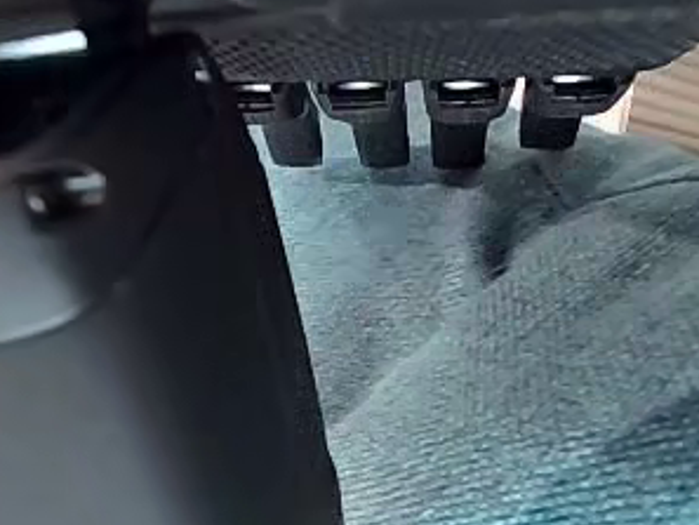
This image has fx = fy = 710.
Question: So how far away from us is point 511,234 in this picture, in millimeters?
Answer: Roughly 143 millimeters.

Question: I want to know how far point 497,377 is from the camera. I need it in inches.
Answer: Looks like 4.6 inches.

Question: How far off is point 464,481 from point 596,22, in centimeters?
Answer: My estimate is 6.9 centimeters.

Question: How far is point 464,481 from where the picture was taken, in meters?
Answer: Maybe 0.108 meters.

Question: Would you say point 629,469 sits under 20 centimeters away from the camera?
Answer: yes

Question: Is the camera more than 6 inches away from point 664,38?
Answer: no

